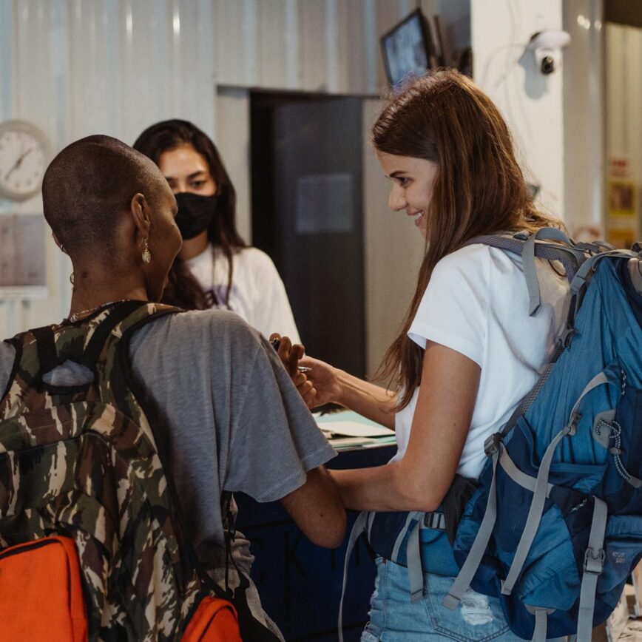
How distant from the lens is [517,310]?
4.33 feet

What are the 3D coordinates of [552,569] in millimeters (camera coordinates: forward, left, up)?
(1253, -359, -386)

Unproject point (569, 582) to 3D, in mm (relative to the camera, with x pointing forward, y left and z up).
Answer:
(1251, -385, -404)

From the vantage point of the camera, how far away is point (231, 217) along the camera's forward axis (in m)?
3.17

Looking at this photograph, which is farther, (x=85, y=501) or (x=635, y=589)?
(x=635, y=589)

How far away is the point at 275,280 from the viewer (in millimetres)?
3219

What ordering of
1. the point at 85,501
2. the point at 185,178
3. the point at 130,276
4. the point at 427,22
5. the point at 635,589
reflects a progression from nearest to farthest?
the point at 85,501
the point at 130,276
the point at 635,589
the point at 185,178
the point at 427,22

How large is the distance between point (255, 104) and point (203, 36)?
1.89ft

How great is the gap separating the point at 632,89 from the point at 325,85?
85.0 inches

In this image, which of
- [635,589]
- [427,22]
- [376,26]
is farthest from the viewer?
[376,26]

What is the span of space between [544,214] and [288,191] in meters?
3.24

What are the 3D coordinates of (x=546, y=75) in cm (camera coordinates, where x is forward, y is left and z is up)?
(391, -109, 119)

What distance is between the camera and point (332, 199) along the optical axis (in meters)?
4.62

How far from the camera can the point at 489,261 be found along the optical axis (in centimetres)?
131

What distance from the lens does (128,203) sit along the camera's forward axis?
1.28 metres

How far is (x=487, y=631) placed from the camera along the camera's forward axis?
4.42 ft

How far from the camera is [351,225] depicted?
462 cm

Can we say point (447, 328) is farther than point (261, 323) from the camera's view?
No

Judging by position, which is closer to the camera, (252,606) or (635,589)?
(252,606)

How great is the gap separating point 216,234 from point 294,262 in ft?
5.12

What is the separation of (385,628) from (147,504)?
56 cm

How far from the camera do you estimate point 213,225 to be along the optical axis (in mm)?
3170

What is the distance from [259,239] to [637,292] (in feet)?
11.7
